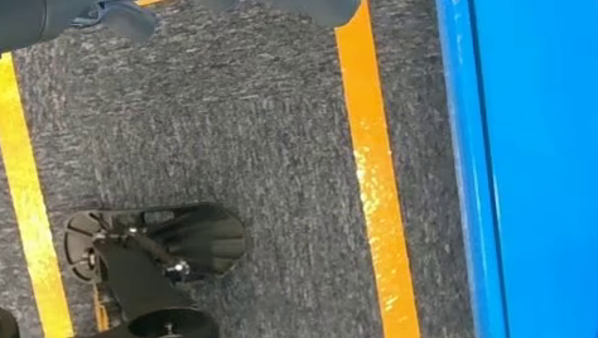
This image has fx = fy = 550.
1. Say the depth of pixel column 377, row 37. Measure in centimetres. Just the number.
65.6
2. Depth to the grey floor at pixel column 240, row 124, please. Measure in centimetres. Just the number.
67.0
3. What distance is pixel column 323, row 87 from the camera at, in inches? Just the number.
26.2
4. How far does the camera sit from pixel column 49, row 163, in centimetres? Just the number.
66.9
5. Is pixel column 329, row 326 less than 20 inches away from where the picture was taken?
No
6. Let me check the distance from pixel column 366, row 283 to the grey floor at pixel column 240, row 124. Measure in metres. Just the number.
0.253
